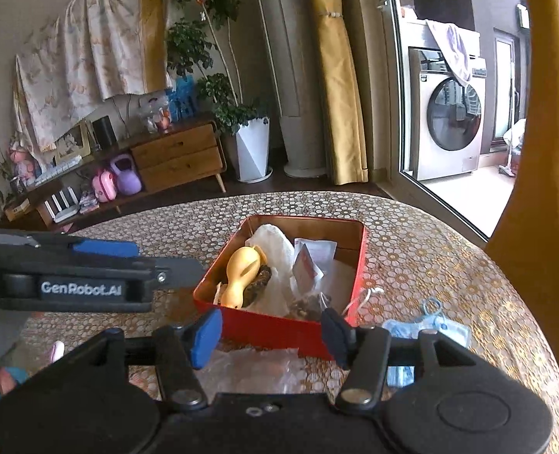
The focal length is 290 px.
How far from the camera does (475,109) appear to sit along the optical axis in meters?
1.36

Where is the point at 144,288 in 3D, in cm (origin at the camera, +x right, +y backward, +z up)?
(-6.0, -11.6, -2.6)

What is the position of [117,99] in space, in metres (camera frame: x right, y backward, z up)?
(-1.056, -1.557, 0.865)

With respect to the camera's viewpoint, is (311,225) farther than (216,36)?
No

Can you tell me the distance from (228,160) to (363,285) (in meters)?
1.60

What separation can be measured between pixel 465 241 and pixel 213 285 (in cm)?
39.1

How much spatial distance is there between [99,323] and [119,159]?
1467 millimetres

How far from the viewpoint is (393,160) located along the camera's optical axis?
1.44 m

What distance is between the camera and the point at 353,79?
1.27 meters

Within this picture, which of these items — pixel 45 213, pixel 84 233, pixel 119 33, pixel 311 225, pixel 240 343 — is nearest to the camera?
pixel 240 343

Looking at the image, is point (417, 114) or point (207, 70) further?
point (207, 70)

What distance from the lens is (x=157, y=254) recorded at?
0.50 meters

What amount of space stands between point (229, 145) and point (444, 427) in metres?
1.74

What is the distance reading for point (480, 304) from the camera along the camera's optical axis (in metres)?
0.29

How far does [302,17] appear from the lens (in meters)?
1.20

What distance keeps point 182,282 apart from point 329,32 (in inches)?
56.01

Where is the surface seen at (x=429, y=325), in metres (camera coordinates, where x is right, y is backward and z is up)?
(0.172, -0.281, -0.109)

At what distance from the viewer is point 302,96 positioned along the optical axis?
4.787ft

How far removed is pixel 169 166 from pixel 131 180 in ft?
0.86

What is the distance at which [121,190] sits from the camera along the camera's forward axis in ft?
5.23

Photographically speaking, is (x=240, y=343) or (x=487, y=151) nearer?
(x=240, y=343)

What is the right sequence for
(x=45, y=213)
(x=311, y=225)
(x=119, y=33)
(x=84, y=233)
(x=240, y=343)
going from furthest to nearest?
(x=45, y=213)
(x=119, y=33)
(x=84, y=233)
(x=311, y=225)
(x=240, y=343)

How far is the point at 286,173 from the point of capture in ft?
5.96
